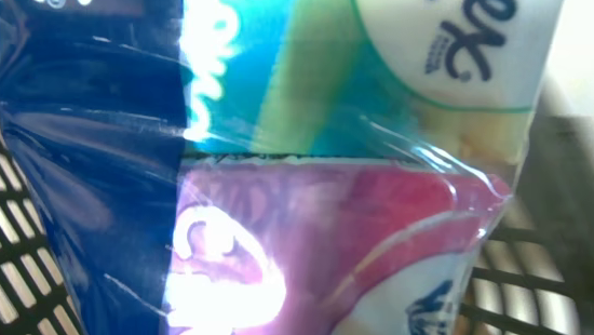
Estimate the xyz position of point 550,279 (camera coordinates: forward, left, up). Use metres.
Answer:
(0.228, -0.159, -0.070)

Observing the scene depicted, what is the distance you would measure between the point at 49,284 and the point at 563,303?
0.32 metres

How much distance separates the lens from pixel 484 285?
10.75 inches

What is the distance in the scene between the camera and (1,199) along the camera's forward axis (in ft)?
0.67

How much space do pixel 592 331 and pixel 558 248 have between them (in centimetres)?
4.9

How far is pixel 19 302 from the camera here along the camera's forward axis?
0.562ft

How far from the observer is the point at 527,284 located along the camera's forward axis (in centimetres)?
24.3

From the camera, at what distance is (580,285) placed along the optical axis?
215 mm

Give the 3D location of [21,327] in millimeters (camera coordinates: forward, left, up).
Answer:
(161, 134, -78)

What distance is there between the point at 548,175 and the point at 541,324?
10.0cm

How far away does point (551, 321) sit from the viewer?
231 mm

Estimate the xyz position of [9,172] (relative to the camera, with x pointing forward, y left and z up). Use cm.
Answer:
(23.1, 20.1, -0.3)

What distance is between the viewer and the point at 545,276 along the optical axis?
230mm

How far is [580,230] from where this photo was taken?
209 mm

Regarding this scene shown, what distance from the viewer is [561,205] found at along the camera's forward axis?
213 mm
